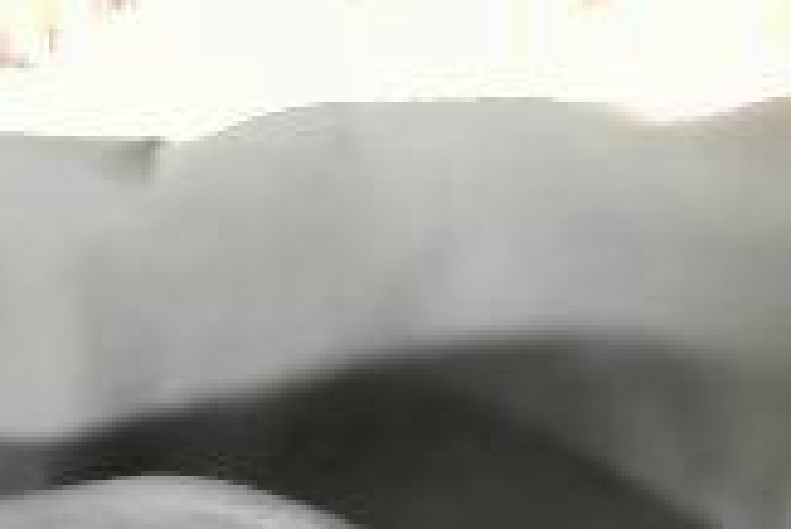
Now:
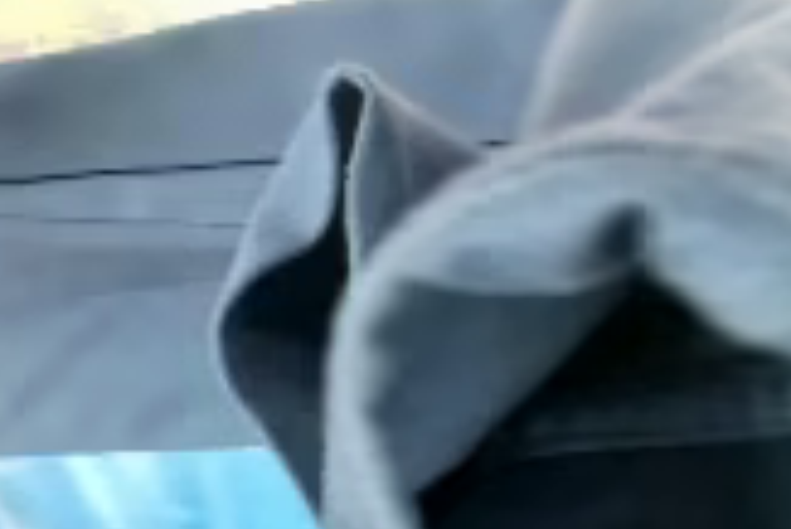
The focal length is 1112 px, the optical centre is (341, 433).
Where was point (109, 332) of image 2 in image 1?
out of view
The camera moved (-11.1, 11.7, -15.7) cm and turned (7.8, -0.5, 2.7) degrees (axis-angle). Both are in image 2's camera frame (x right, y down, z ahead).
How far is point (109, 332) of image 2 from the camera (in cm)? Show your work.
Match in image 1: out of view, so can't triangulate
Depth: about 45.9 cm
